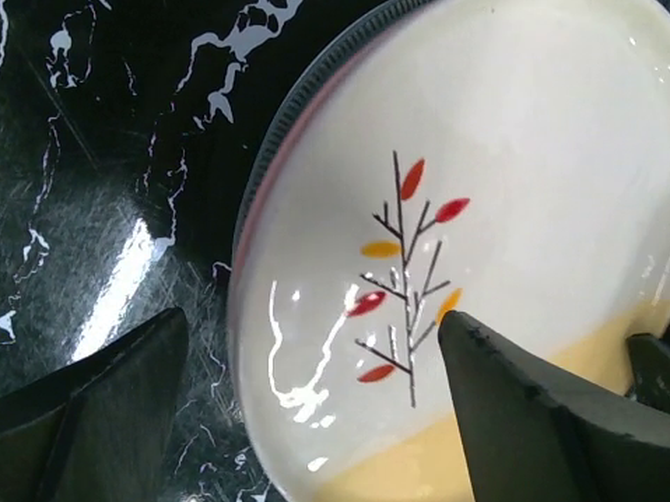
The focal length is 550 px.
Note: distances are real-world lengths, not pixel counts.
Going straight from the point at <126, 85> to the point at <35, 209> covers 5 cm.
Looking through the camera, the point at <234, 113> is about 21 cm away.
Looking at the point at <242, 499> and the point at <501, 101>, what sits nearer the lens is the point at <501, 101>.
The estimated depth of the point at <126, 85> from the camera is 19 cm.
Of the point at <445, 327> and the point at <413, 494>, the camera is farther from the point at <413, 494>.
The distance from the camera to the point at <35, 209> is 19 cm.
